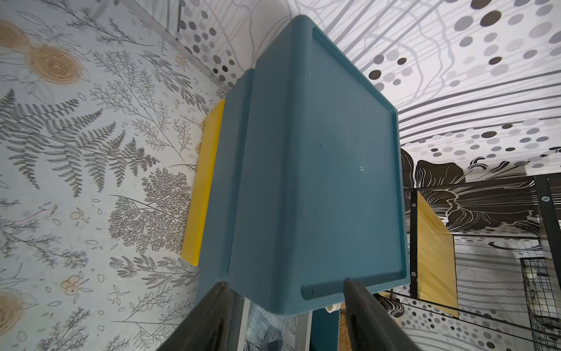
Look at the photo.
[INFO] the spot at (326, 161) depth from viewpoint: 6.3 inches
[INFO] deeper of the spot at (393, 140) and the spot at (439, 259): the spot at (439, 259)
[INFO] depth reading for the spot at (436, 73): 10.8 inches
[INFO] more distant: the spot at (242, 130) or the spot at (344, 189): the spot at (242, 130)
